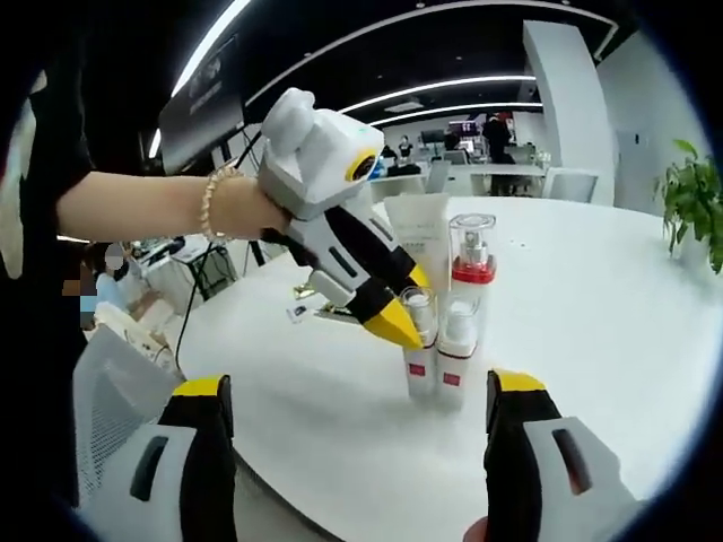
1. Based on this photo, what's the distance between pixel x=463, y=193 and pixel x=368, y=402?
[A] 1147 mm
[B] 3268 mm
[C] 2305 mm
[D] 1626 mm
[C]
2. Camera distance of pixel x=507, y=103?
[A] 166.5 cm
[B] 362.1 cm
[B]
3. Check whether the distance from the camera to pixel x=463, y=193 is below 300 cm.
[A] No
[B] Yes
[B]
